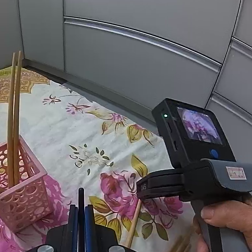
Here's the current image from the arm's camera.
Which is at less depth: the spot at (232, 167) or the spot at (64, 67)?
spot at (232, 167)

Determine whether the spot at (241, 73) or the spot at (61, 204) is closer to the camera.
spot at (61, 204)

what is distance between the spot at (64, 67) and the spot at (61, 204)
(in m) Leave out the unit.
0.922

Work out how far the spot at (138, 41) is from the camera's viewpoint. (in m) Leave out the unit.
0.757

